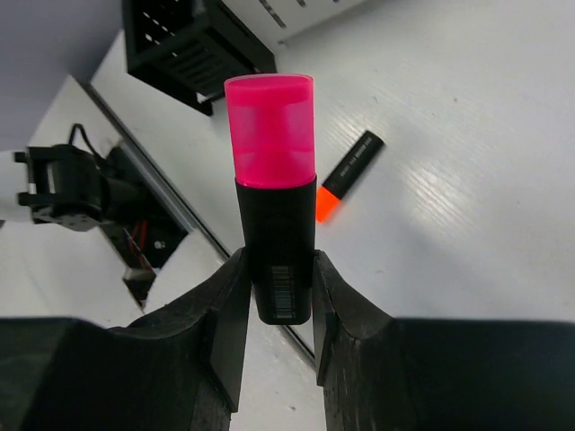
- In the real world, how wide is the pink highlighter (inches)? Just the number.
= 1.0
- Find the real distance, not the image one, between the marker at (362, 153) and the pink highlighter at (270, 107). Report lengths in inches. Just the number.
= 10.5
- How far from the camera would you say the marker at (362, 153) is (inches)? Just the number.
= 13.9
- Need depth of the pink highlighter from the camera. Report lengths in inches. Just the number.
= 3.9
